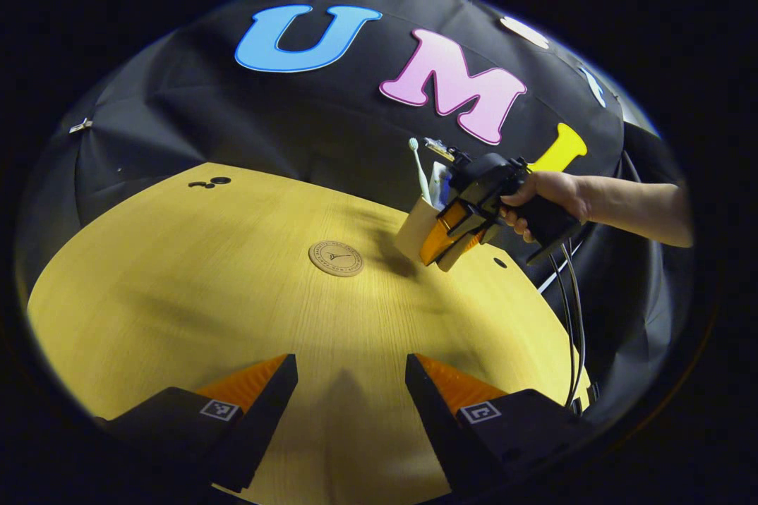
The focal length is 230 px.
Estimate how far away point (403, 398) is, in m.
0.187
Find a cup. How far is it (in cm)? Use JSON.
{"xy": [417, 227], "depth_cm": 34.3}
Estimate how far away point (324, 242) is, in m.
0.385
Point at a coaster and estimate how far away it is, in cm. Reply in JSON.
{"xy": [335, 259], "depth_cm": 35.6}
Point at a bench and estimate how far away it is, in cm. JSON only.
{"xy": [200, 297], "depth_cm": 20.6}
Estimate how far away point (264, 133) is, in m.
0.462
